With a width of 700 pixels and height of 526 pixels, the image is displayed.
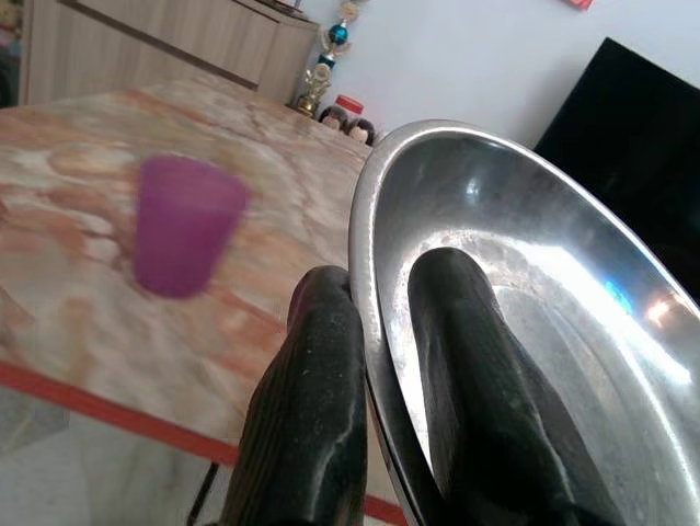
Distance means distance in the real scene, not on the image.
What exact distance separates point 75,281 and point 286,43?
41.43 inches

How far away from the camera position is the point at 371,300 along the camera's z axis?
0.09 metres

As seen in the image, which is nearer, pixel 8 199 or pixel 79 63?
pixel 8 199

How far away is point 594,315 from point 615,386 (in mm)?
32

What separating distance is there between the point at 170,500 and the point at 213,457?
82.2 cm

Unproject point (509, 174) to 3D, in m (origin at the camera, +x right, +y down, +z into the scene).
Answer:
(0.066, -0.037, 0.183)

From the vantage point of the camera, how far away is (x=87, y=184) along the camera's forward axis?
1.317 ft

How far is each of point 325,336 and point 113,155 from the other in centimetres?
48.6

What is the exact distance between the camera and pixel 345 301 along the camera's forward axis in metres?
0.08

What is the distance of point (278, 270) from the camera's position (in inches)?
16.37

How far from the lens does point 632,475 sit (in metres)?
0.16

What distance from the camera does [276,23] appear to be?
40.59 inches

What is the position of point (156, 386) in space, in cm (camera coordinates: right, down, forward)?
(-11.2, 7.1, 25.8)

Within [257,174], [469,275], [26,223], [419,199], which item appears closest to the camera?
[469,275]

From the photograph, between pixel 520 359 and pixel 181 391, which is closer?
pixel 520 359

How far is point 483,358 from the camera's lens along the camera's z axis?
0.211 feet

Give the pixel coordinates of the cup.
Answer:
(181, 224)

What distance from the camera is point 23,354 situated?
24.0 cm
